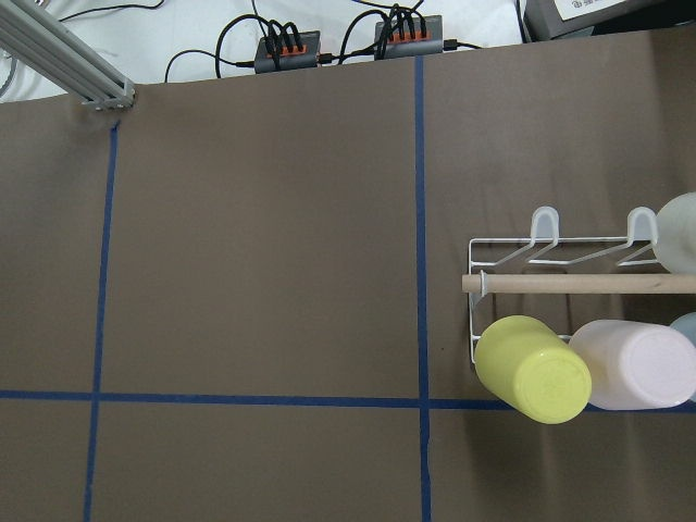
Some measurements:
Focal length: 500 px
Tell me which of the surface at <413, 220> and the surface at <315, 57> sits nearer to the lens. the surface at <413, 220>
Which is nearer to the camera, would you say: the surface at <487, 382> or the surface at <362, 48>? the surface at <487, 382>
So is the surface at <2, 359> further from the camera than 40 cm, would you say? yes
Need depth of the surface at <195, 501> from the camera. 56.2 cm
